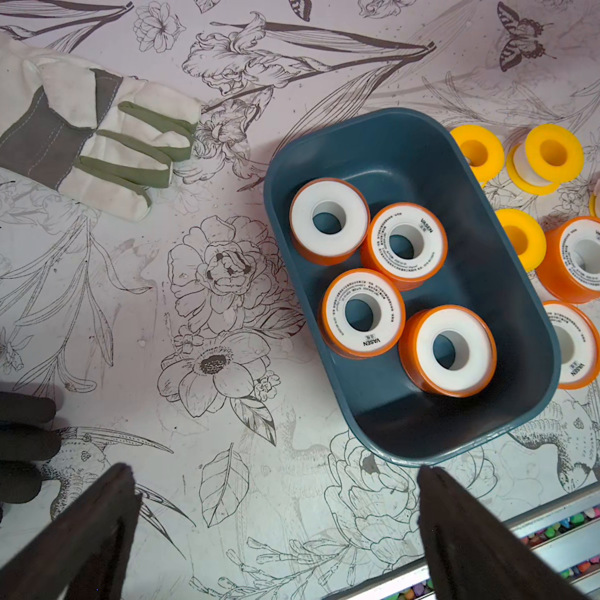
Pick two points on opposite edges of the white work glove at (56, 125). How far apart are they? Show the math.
Actual size ≈ 13.4 cm
Endpoints: (34, 180), (84, 59)
Size in the image = √((84 - 34)² + (180 - 59)²) = 131 px
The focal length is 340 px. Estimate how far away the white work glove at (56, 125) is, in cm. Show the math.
Depth = focal length × actual size / size in the image = 340 × 13.4 / 131 = 34.8 cm
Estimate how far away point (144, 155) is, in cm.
32.5
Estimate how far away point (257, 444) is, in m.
0.285
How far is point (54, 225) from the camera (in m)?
0.325
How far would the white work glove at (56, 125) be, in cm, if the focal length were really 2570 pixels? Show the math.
Depth = focal length × actual size / size in the image = 2570 × 13.4 / 131 = 262.9 cm
